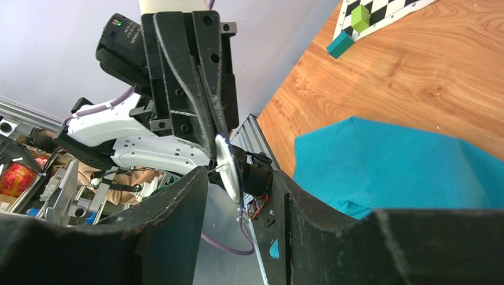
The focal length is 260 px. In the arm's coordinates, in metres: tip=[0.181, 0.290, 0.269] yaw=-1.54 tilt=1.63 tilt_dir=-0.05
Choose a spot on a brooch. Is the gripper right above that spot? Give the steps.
Brooch: at (228, 169)
Spot straight below the gripper: (239, 171)
Error right in the image ≈ -0.005 m
Error up in the image ≈ 0.002 m
Image right, in the arm's axes = (cos(yaw), sin(yaw)) = (cos(-1.54), sin(-1.54)) = (0.031, -1.000)
Image up, in the arm's axes = (-sin(yaw), cos(yaw)) = (1.000, 0.031)
Move = error right × image right + error up × image up = -0.005 × (0.031, -1.000) + 0.002 × (1.000, 0.031) = (0.002, 0.005) m
Goal = tip + move = (0.181, 0.290) + (0.002, 0.005) = (0.183, 0.295) m
Distance to move = √(0.002² + 0.005²) = 0.005 m
Lined up (within 0.02 m)? 0.005 < 0.02, so yes
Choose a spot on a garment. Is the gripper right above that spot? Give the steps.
Garment: at (404, 160)
Spot straight below the gripper: (239, 171)
Error right in the image ≈ 0.022 m
Error up in the image ≈ 0.110 m
Image right, in the arm's axes = (cos(yaw), sin(yaw)) = (cos(-1.54), sin(-1.54)) = (0.031, -1.000)
Image up, in the arm's axes = (-sin(yaw), cos(yaw)) = (1.000, 0.031)
Move = error right × image right + error up × image up = 0.022 × (0.031, -1.000) + 0.110 × (1.000, 0.031) = (0.111, -0.019) m
Goal = tip + move = (0.181, 0.290) + (0.111, -0.019) = (0.292, 0.271) m
Distance to move = √(0.111² + (-0.019)²) = 0.113 m
Lined up (within 0.02 m)? 0.113 ≥ 0.02, so no
